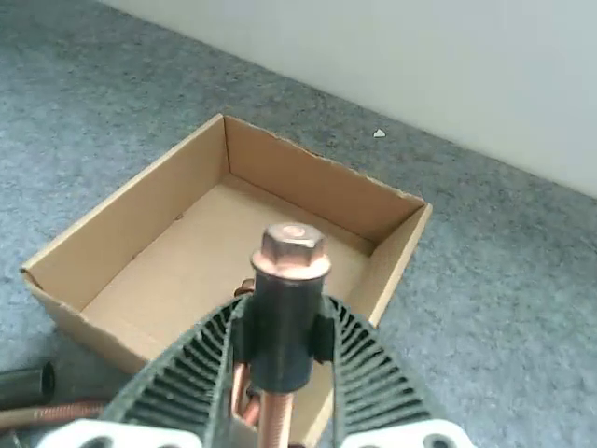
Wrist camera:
- depth diff the surface at column 82, row 181 - the bolt @ column 291, row 250: 202 mm
- the surface at column 449, row 385 vs the sleeve @ column 281, row 350 nearer: the sleeve @ column 281, row 350
- more remote of the surface at column 224, row 97 and the surface at column 210, row 336: the surface at column 224, row 97
